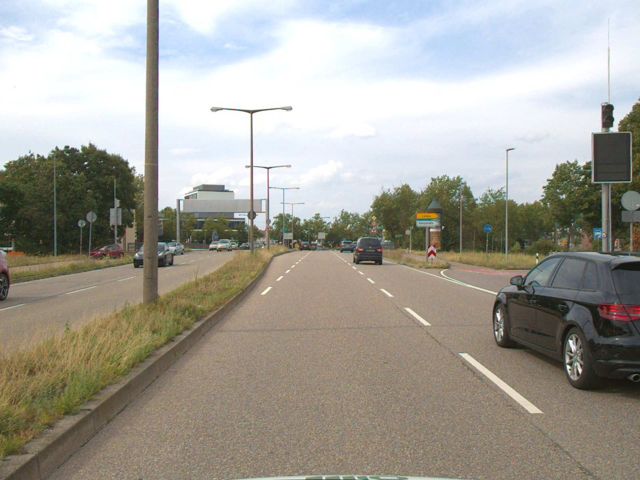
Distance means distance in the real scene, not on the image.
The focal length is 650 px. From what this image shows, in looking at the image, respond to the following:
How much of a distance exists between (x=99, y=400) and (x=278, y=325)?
6144 mm

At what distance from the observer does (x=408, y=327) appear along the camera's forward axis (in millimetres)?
11236

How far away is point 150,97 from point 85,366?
564cm

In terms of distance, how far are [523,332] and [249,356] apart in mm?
3644

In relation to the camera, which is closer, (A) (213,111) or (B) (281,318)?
(B) (281,318)

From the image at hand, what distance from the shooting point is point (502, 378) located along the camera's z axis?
23.5 ft

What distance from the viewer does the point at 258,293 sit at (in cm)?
1799

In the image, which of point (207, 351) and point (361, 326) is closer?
point (207, 351)

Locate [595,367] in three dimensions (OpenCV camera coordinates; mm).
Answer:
(2759, 1210, 6460)

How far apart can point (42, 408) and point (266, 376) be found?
281 cm

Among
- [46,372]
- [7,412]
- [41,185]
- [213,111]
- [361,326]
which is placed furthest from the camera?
[41,185]

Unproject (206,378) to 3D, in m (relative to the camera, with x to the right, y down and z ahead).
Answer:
(-1.24, 1.44, 7.09)

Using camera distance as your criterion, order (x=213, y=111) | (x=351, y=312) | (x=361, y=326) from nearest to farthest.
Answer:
(x=361, y=326)
(x=351, y=312)
(x=213, y=111)

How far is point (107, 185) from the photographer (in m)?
76.2

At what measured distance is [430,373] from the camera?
745 cm

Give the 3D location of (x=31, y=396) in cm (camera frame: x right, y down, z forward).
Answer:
(-212, 109, 475)

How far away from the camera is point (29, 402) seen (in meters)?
4.72

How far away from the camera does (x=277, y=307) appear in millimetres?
14485

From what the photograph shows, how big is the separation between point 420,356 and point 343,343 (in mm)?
1377

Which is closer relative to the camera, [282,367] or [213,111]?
[282,367]

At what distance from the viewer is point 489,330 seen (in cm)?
1109

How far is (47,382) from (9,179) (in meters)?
67.1

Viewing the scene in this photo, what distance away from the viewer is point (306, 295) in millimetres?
17412
